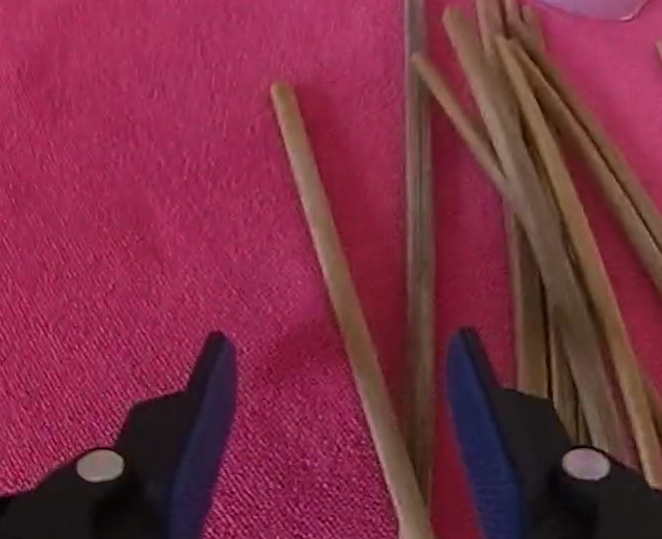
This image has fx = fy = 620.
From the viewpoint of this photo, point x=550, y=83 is 17.2 cm away.
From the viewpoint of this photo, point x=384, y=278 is 14.4 cm away.
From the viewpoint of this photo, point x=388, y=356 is 13.7 cm away.
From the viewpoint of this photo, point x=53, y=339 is 12.7 cm away.
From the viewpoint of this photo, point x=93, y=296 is 13.2 cm away.
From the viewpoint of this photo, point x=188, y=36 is 16.4 cm away.
